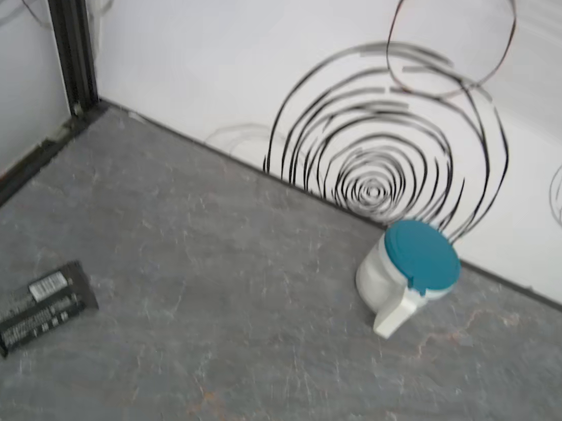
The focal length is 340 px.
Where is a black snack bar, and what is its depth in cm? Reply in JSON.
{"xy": [31, 310], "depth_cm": 28.7}
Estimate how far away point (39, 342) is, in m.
0.289
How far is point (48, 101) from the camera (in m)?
0.442
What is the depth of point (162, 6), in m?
0.414
